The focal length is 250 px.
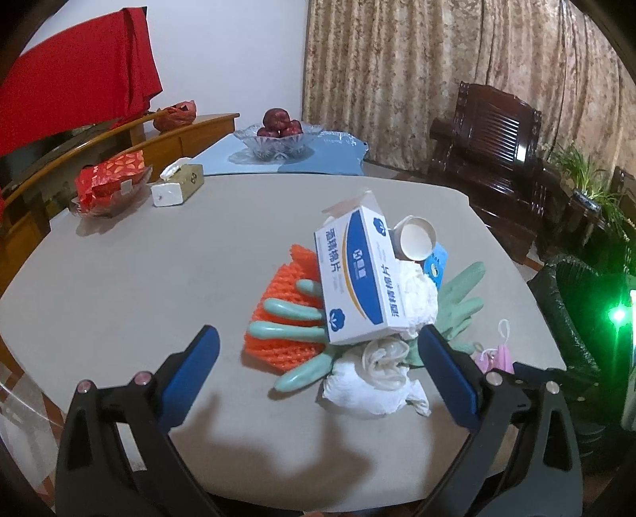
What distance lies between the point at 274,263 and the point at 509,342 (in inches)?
13.32

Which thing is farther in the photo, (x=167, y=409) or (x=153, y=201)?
(x=153, y=201)

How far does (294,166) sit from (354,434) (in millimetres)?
611

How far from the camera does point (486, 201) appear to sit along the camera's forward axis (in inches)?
44.63

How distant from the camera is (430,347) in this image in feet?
0.328

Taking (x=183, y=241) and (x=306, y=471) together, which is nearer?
(x=306, y=471)

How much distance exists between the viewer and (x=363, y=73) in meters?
1.778

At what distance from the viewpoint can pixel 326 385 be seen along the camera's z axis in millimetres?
190

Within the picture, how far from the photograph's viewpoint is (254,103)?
179.7cm

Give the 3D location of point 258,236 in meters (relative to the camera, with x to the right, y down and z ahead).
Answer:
(-0.098, -0.040, 0.382)

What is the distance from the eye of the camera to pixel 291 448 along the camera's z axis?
0.523ft

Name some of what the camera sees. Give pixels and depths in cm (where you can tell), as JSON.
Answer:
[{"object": "plant", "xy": [588, 179]}, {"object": "fruit bowl", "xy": [278, 135]}, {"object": "grey table", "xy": [119, 278], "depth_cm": 29.6}, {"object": "tissue box", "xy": [179, 187], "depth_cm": 44.4}, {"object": "dark wooden armchair", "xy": [493, 151], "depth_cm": 136.2}, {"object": "orange foam net", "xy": [278, 318]}]

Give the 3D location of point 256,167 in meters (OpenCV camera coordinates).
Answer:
(-0.175, -0.259, 0.623)

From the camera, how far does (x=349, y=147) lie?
809mm

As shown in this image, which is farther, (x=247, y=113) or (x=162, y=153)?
(x=247, y=113)

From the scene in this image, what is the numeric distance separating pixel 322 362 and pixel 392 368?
0.196ft

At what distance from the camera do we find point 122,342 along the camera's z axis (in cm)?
21.6

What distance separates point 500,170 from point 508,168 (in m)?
0.071
